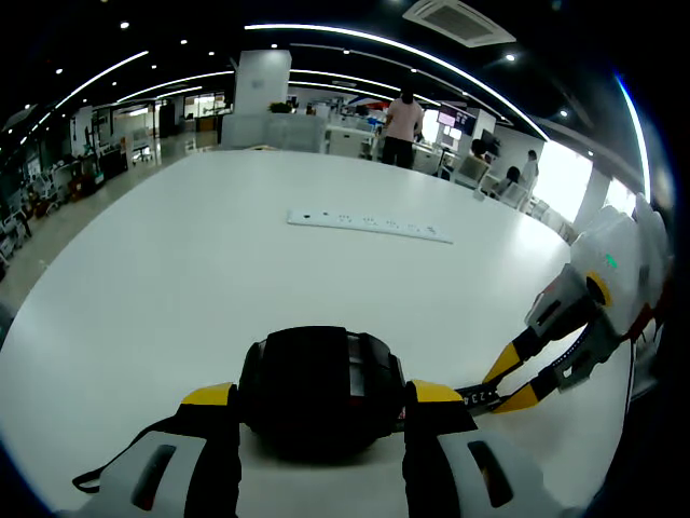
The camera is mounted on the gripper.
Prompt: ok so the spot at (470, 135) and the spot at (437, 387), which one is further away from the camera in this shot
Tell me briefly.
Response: The spot at (470, 135) is more distant.

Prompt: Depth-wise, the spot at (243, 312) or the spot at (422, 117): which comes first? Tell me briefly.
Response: It looks like the spot at (243, 312) is nearer.

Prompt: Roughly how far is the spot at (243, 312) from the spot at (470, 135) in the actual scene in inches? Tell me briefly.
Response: About 169.8 inches.

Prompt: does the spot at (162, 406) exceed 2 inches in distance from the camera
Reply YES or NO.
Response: YES

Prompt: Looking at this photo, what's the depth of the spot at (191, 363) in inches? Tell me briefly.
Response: I'd estimate 5.7 inches.

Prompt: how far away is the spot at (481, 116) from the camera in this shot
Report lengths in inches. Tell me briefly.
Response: Depth: 146.7 inches.

